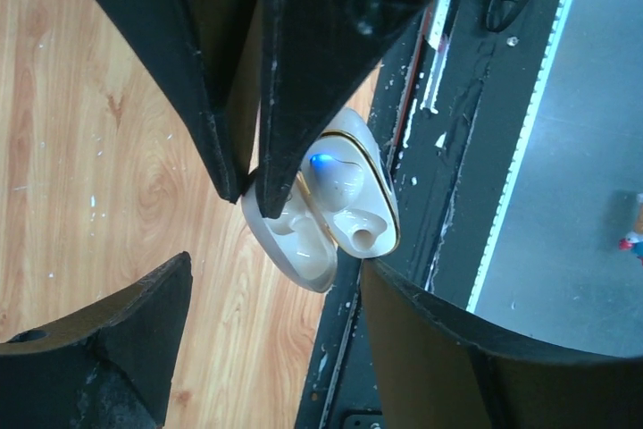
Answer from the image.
required lateral move for the white earbud at column 339, row 176: right
fingertips to the white charging case at column 339, row 209 (cm): 4.1
